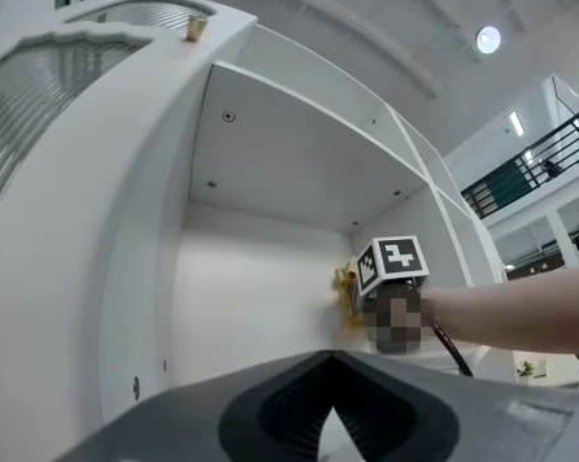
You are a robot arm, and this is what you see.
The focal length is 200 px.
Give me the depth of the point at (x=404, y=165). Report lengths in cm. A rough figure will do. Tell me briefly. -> Estimated at 29 cm.
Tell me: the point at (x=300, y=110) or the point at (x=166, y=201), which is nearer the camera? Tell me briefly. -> The closer one is the point at (x=166, y=201).
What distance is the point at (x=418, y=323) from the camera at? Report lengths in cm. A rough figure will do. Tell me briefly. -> That's 19 cm.
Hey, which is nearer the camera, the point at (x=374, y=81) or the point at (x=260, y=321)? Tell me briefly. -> It's the point at (x=260, y=321).
